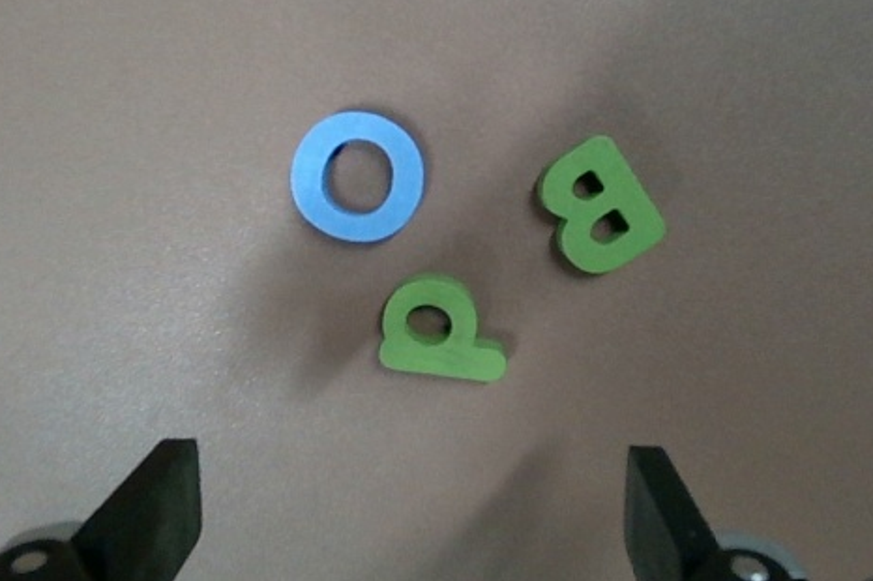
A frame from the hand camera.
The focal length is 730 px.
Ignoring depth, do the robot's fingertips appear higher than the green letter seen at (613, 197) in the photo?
no
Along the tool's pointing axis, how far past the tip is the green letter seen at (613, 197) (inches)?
about 0.8 in
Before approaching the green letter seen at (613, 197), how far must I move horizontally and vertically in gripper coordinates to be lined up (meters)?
right: 0.048 m, then up: 0.063 m
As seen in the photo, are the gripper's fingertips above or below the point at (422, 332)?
below
